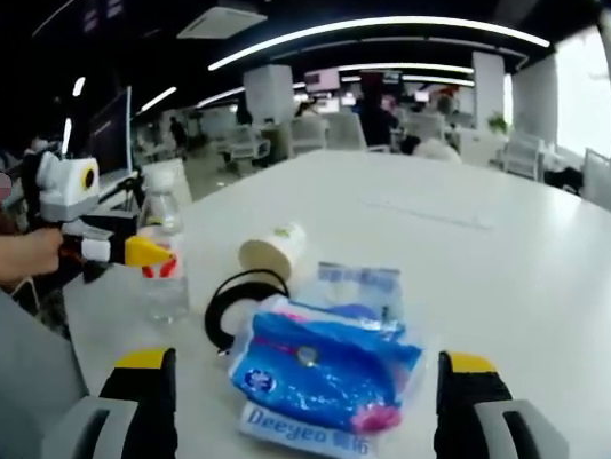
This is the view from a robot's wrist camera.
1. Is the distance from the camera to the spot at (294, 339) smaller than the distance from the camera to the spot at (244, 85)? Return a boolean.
True
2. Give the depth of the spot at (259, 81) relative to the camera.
Roughly 511.4 cm.
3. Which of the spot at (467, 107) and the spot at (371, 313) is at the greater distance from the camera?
The spot at (467, 107).
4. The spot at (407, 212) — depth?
Roughly 46.0 cm.
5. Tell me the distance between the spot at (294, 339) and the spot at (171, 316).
Roughly 18.1 cm.
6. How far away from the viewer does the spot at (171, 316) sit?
Roughly 25.1 cm.
